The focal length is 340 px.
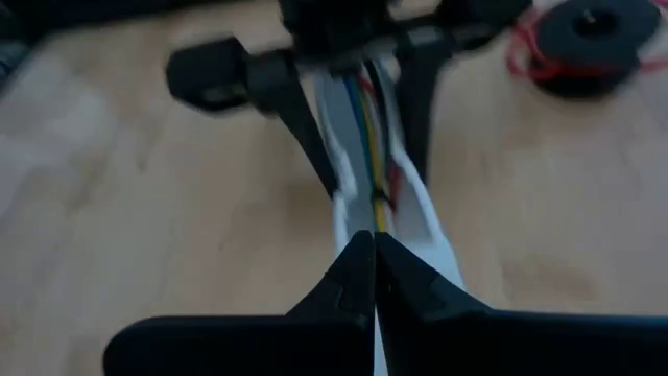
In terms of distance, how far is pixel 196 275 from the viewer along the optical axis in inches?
9.36

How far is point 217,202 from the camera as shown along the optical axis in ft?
0.896

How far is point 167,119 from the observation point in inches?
13.59

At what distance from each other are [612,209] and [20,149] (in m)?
0.522

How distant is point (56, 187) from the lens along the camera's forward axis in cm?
31.1

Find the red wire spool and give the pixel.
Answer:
(590, 30)

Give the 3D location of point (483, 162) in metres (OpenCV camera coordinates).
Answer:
(0.109, -0.020, 0.247)

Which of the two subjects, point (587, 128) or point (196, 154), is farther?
point (196, 154)

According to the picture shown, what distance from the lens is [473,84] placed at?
0.295 metres

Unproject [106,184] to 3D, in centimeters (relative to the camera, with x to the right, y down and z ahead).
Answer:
(-20.5, -0.5, 30.4)

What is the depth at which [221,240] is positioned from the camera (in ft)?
0.822

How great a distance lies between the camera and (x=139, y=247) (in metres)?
0.259

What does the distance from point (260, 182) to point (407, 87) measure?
141mm

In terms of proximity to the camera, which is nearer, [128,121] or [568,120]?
[568,120]

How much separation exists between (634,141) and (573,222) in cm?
8.2

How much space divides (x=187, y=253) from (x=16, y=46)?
46.3 centimetres

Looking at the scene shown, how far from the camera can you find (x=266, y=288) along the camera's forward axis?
0.222 m

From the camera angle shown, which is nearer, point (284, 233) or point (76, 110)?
point (284, 233)
